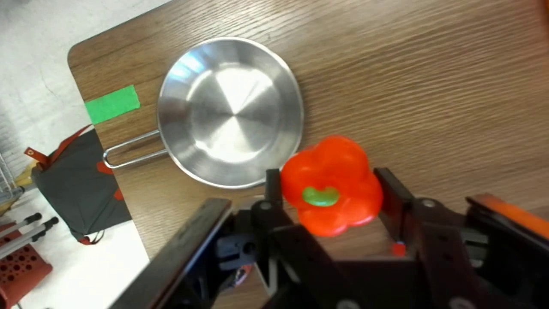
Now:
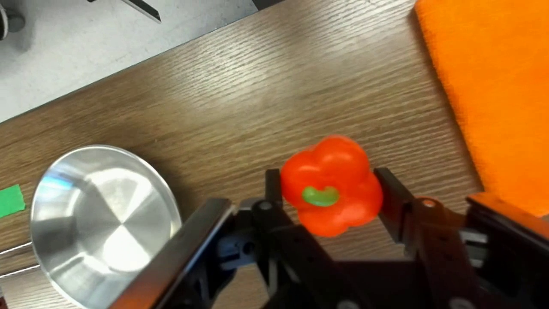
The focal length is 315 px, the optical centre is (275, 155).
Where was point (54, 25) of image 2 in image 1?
out of view
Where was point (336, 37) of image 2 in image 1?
out of view
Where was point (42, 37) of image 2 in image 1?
out of view
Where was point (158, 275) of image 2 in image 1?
on the gripper
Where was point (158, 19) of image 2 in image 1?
out of view
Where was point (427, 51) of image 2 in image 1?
out of view
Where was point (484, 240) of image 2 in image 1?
on the gripper
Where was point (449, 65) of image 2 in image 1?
out of view
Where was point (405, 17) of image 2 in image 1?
out of view
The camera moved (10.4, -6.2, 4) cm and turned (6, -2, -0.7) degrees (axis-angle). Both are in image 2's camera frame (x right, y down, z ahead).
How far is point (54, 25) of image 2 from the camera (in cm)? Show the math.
Match in image 1: out of view, so can't triangulate
Depth ~ 106.8 cm
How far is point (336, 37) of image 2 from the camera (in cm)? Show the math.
Match in image 1: out of view, so can't triangulate
Depth ~ 24.5 cm
